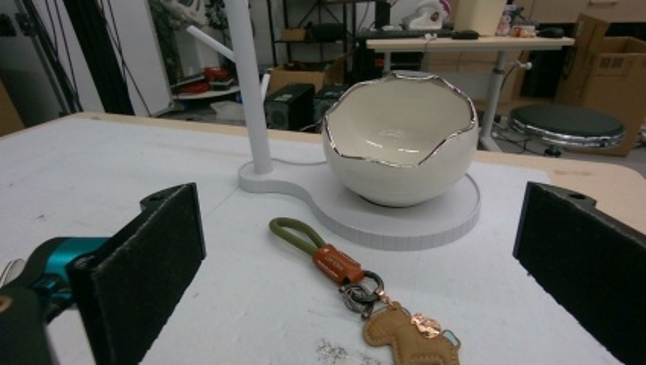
I want to know how far pixel (x=217, y=87) is from the camera.
A) 3025 mm
B) 6105 mm
A
Out of the tan horse charm located at (x=412, y=335) and the keychain located at (x=358, y=286), which one is the farther away?
A) the keychain
B) the tan horse charm
A
How far into the scene is pixel (x=264, y=301), counting from the camera?
A) 234 mm
B) 399 mm
A
